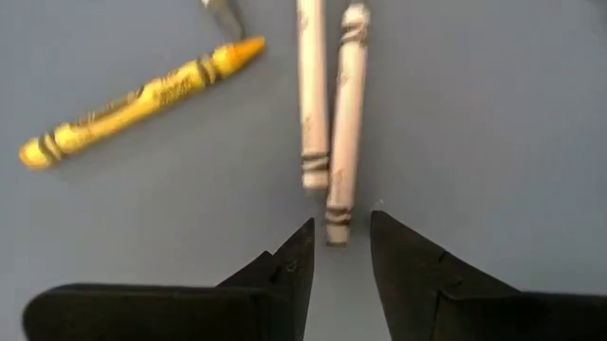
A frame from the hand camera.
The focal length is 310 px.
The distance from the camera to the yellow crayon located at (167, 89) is 10.3 cm.
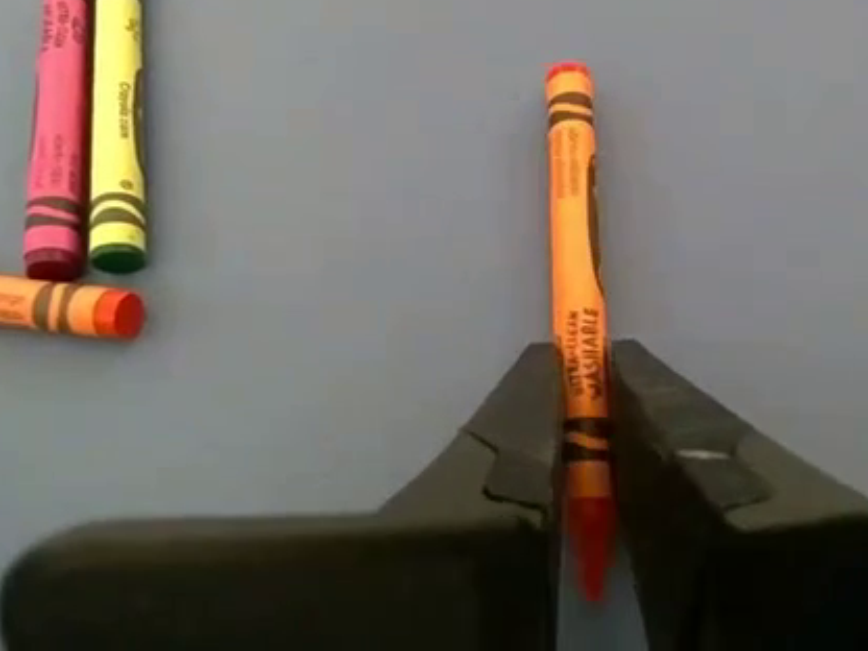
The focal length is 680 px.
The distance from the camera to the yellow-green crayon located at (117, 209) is 11.7 cm.
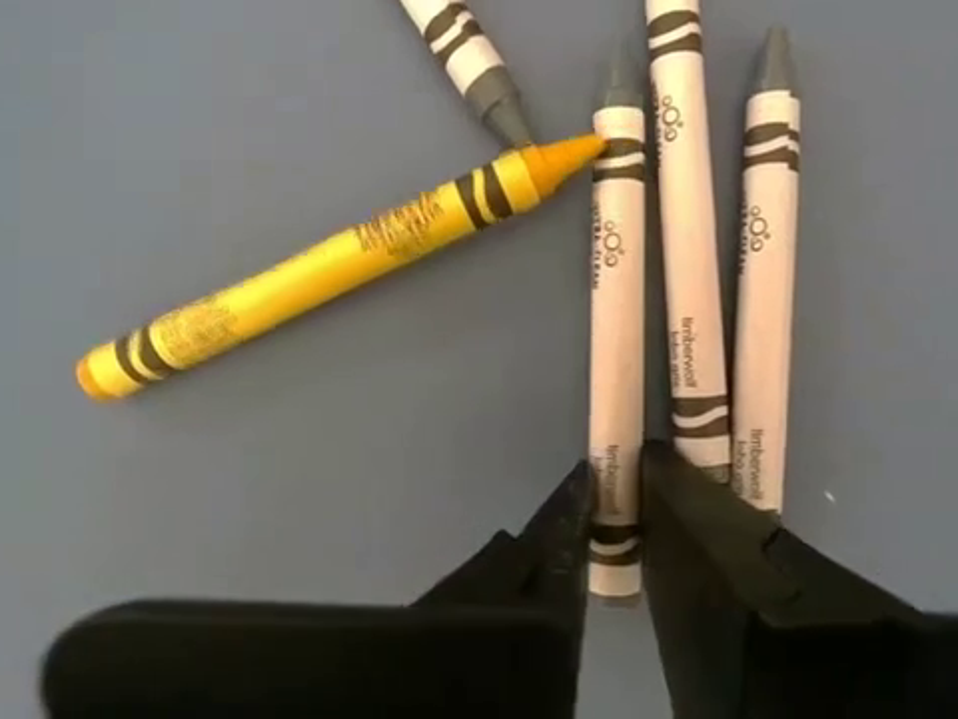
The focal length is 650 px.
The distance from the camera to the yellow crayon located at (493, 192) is 9.9 cm.
